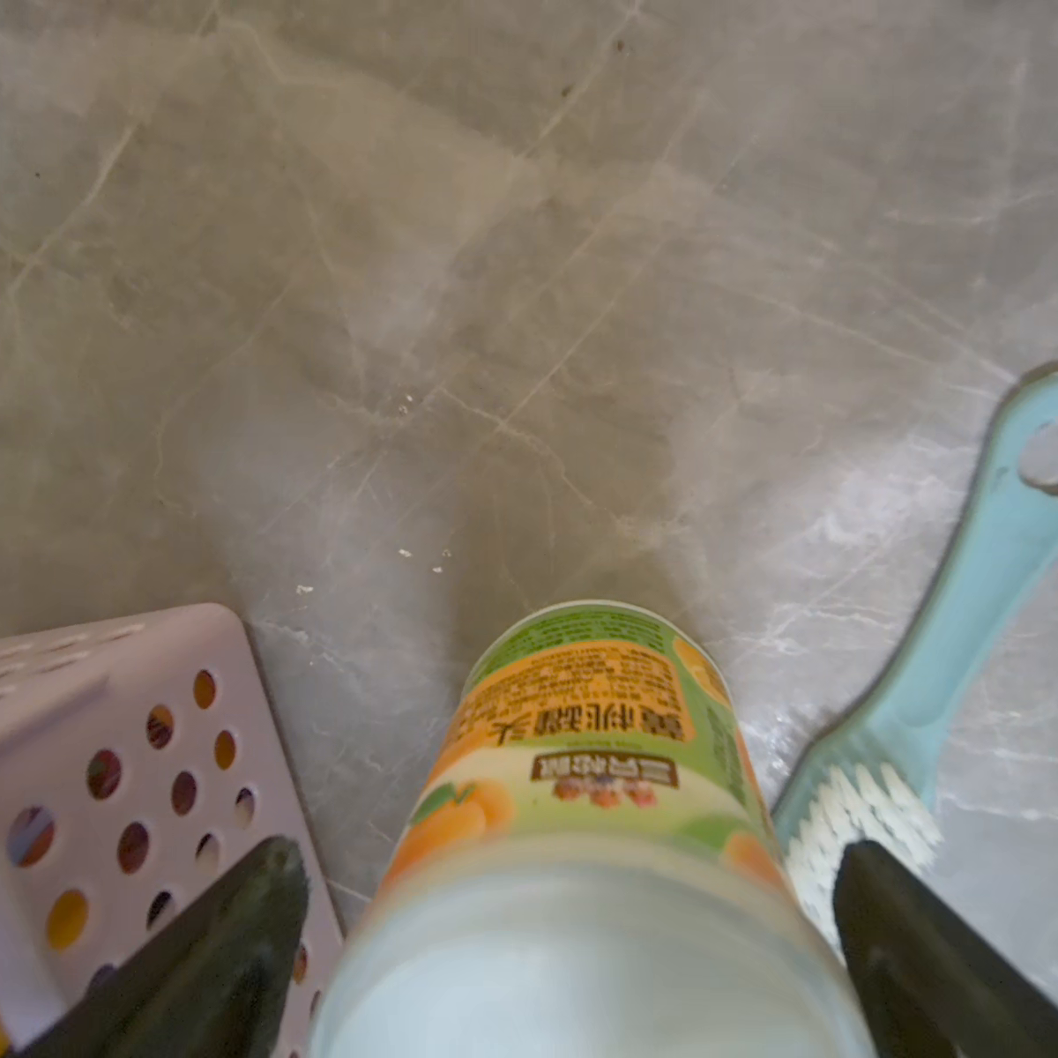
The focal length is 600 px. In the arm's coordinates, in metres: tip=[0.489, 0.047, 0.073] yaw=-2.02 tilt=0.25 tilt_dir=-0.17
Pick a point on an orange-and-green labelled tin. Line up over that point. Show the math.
Orange-and-green labelled tin: at (573, 733)
Where the gripper would land: (559, 870)
Gap right in the image ≈ 0.002 m
Gap up in the image ≈ 0.019 m
Image right, in the arm's axes = (cos(yaw), sin(yaw)) = (cos(-2.02), sin(-2.02)) = (-0.434, -0.901)
Image up, in the arm's axes = (-sin(yaw), cos(yaw)) = (0.901, -0.434)
Move = gap right · image right + gap up · image up = 0.002 · (-0.434, -0.901) + 0.019 · (0.901, -0.434) = (0.016, -0.010) m
Goal = tip + move = (0.489, 0.047) + (0.016, -0.010) = (0.505, 0.037) m
Distance to move = √(0.016² + (-0.010)²) = 0.019 m
Lined up before the move (within 0.02 m)? 0.019 < 0.02, so yes
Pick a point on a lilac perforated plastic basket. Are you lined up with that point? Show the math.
Lilac perforated plastic basket: at (133, 696)
Where the gripper would land: (559, 870)
Gap right in the image ≈ -0.087 m
Gap up in the image ≈ 0.014 m
Image right, in the arm's axes = (cos(yaw), sin(yaw)) = (cos(-2.02), sin(-2.02)) = (-0.434, -0.901)
Image up, in the arm's axes = (-sin(yaw), cos(yaw)) = (0.901, -0.434)
Move = gap right · image right + gap up · image up = -0.087 · (-0.434, -0.901) + 0.014 · (0.901, -0.434) = (0.050, 0.072) m
Goal = tip + move = (0.489, 0.047) + (0.050, 0.072) = (0.539, 0.119) m
Distance to move = √(0.050² + 0.072²) = 0.088 m
Lined up (within 0.02 m)? 0.088 ≥ 0.02, so no
